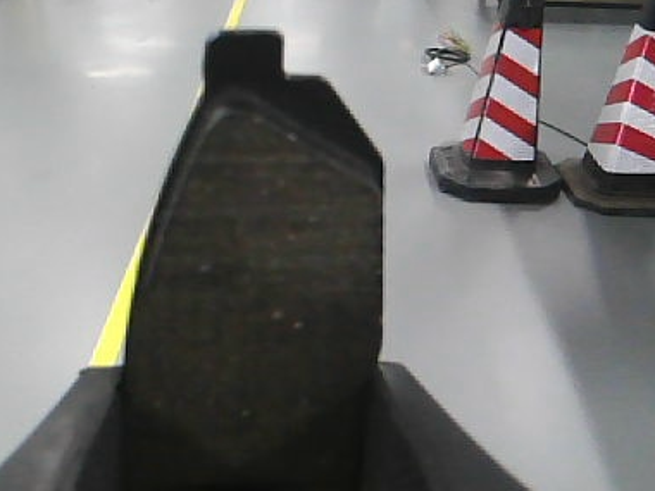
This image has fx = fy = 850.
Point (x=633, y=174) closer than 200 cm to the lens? no
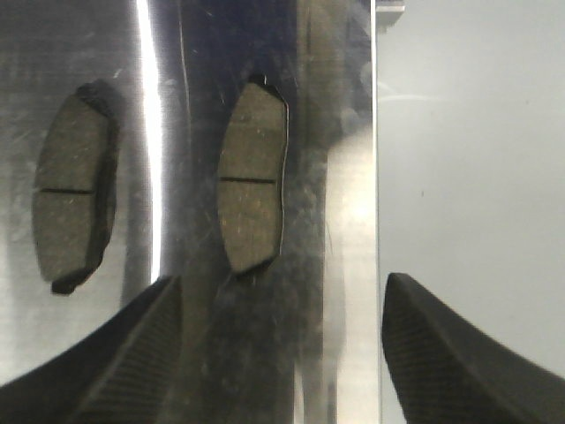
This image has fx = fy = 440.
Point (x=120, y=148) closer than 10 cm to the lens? no
